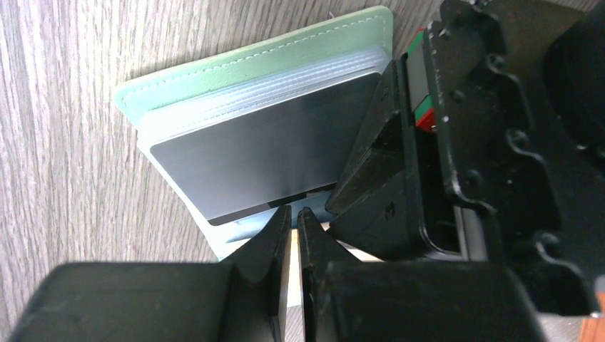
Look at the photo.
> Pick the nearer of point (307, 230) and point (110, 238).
Point (307, 230) is nearer the lens.
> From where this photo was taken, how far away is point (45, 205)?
Its depth is about 14.0 cm.
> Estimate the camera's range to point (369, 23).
Estimated at 11.5 cm.
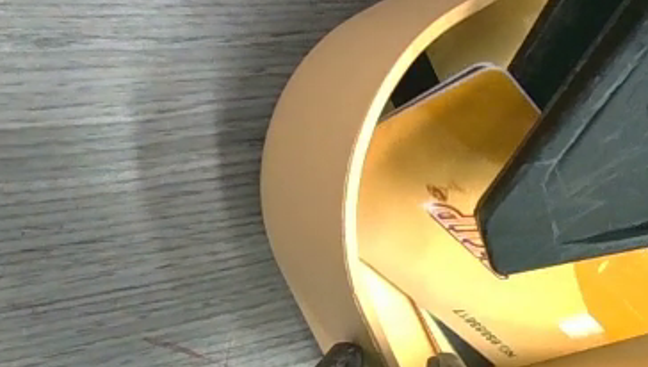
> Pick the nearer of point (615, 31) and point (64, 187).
Point (615, 31) is nearer the lens.
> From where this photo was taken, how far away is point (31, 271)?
Its depth is about 14.4 cm.
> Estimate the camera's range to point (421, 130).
Estimated at 14.7 cm.
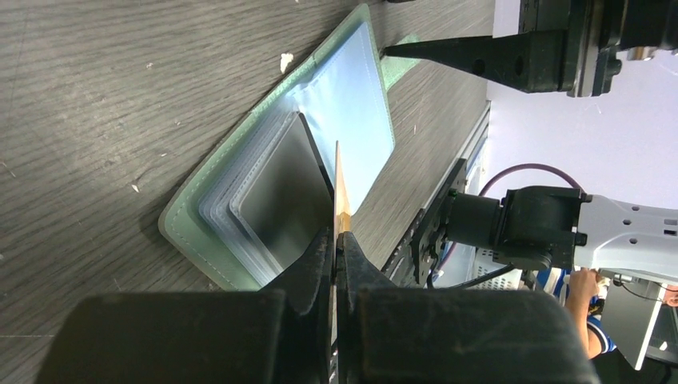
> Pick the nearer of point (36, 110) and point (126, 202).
Point (36, 110) is nearer the lens.
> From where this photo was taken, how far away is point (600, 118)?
Its depth is about 56.6 cm.
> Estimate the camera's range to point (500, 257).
Estimated at 38.1 cm.
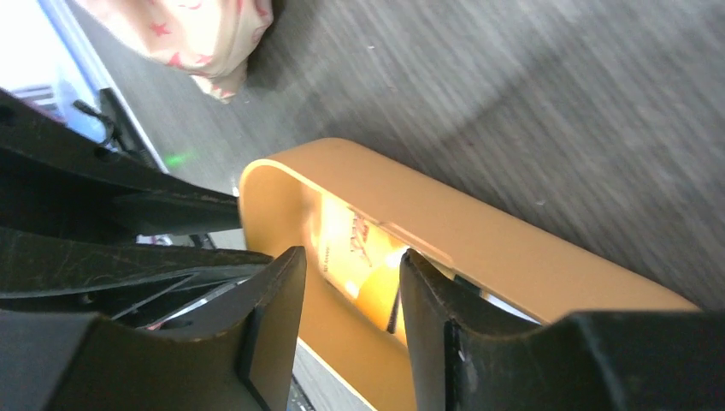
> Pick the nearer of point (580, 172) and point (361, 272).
Point (580, 172) is nearer the lens.
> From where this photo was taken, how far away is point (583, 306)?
Its depth is about 9.4 cm.
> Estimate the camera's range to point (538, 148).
Estimated at 11.4 cm.
